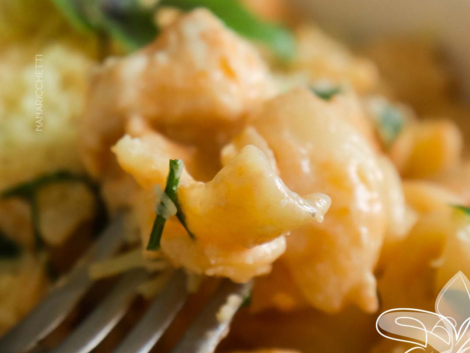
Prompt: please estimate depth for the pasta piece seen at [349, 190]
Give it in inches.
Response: 6.3 in

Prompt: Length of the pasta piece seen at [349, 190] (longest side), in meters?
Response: 0.031 m

